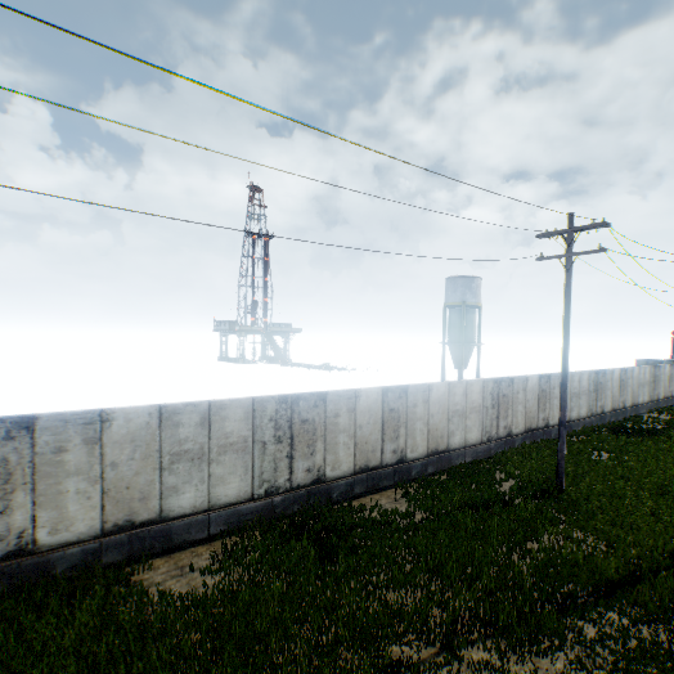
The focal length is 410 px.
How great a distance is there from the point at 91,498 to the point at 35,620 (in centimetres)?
236

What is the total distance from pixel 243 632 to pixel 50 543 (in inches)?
192

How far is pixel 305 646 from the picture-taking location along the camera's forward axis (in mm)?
7231

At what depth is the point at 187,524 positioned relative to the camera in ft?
35.0

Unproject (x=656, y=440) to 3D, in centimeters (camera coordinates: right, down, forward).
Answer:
(1744, 573, 2114)

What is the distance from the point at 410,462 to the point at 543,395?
10206 mm

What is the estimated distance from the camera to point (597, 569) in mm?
9197

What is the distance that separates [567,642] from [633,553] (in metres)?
3.95

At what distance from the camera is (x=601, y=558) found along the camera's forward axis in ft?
31.5

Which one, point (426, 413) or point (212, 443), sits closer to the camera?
point (212, 443)

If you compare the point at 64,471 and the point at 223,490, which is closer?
the point at 64,471

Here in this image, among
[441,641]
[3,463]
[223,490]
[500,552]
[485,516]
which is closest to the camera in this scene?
[441,641]

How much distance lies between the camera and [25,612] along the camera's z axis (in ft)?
25.8

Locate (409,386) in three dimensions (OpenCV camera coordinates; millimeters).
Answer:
(2799, 1952, 15368)

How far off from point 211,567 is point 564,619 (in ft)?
25.0

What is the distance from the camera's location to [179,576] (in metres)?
9.46

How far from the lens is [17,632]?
7155 mm

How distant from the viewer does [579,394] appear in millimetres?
23741

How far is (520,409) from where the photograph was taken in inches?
784

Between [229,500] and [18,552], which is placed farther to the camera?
[229,500]

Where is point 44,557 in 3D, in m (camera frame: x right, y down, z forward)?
(-6.19, 4.75, 8.99)

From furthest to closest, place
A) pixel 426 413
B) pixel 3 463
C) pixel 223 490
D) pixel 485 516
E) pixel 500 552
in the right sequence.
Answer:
pixel 426 413, pixel 485 516, pixel 223 490, pixel 500 552, pixel 3 463

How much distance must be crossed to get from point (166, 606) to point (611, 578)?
9573mm
